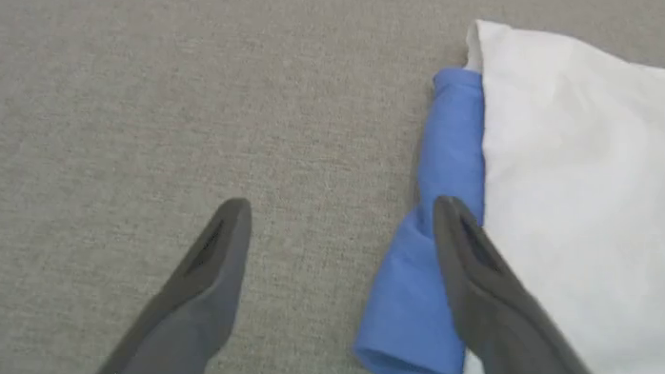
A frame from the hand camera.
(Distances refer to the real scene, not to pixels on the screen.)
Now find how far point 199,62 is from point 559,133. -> I get 18.0 cm.
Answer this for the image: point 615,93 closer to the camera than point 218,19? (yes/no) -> Yes.
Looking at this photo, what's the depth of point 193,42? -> Maybe 25.9 cm.
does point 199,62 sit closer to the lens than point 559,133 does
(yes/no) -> No.
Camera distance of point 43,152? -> Depth: 19.9 cm.
